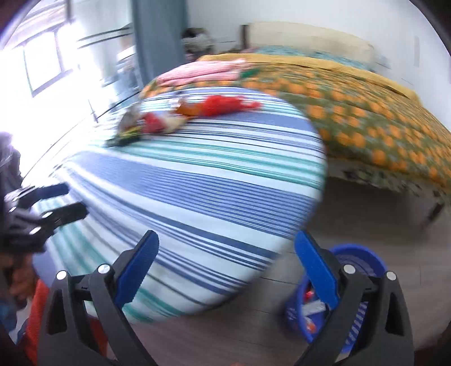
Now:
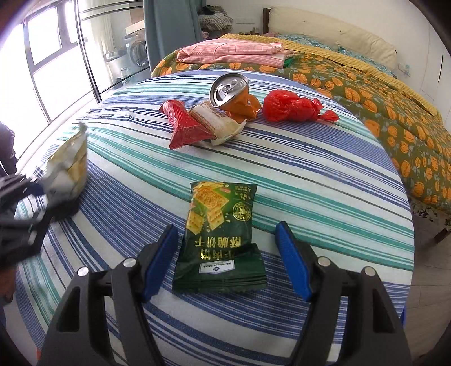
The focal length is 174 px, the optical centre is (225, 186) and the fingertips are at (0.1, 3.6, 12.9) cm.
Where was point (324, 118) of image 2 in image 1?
[250, 107]
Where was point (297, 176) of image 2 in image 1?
[210, 139]
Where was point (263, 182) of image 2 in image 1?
[186, 144]
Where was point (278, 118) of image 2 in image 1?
[210, 113]
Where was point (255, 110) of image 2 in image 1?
[196, 111]
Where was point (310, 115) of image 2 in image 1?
[236, 107]
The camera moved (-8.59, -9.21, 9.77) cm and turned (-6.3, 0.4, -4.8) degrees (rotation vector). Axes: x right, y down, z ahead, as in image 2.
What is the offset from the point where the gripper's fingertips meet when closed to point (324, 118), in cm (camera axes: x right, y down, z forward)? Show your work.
Same point in image 1: (250, 107)
Lens distortion: too large to triangulate
Depth by eye ≈ 21.1 cm
Right of the camera ≈ 14.7 cm
Down from the camera ≈ -10.1 cm
From the fingertips = (right, down, depth) − fingertips = (14.7, -10.1, 21.1) − (0.1, 3.6, 12.9) = (14.6, -13.7, 8.2) cm
Is that point where the fingertips would close? no
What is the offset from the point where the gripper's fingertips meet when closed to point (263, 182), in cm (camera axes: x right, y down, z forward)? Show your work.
Same point in image 1: (186, 144)
Lens distortion: small
Corrected for the turn = (186, 144) rotated by (6.3, -0.4, 4.8) degrees = (188, 120)
Shift in x = 188 − 263 = -75 px
Pixels from centre = 188 − 225 = -37 px
Depth = (focal length × move right − pixels from centre × move ahead) ÷ shift = (174 × (-8.59) − (-37) × 9.77) ÷ (-75) = (-1494.66 − (-361.49)) ÷ (-75) = -1133.17 ÷ (-75) = 15.1 cm
Right of the camera = (x − centre x) × depth ÷ focal length = (263 − 225) × 15.1 ÷ 174 = 3.3 cm
Down from the camera = (y − centre y) × depth ÷ focal length = (182 − 186) × 15.1 ÷ 174 = -0.3 cm
From the fingertips = (right, down, depth) − fingertips = (3.3, -0.3, 15.1) − (0.1, 3.6, 12.9) = (3.2, -3.9, 2.2) cm
Is that point where the fingertips would close? no
